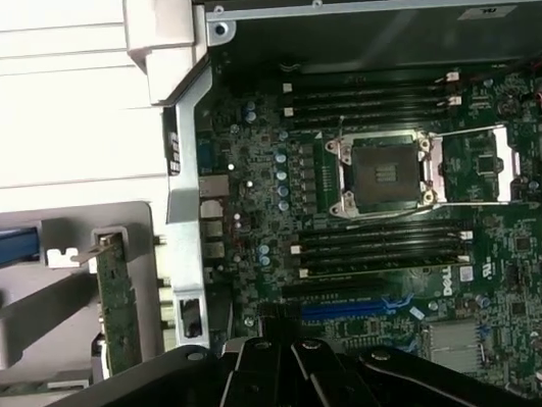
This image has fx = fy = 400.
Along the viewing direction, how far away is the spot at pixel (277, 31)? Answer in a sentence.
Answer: The camera sees the spot at pixel (277, 31) at a depth of 9.1 inches.
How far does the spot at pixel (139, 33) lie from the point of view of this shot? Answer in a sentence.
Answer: The depth of the spot at pixel (139, 33) is 7.8 inches.
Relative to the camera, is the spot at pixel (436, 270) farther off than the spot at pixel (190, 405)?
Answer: Yes
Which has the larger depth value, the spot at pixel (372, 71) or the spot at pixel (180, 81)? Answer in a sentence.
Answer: Of the spot at pixel (372, 71) and the spot at pixel (180, 81), the camera is farther from the spot at pixel (372, 71).
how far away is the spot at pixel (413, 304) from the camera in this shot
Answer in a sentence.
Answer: Looking through the camera, the spot at pixel (413, 304) is about 14.4 inches away.
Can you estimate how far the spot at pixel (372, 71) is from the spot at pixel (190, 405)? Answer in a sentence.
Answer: The direct distance between the spot at pixel (190, 405) and the spot at pixel (372, 71) works out to 12.7 inches.
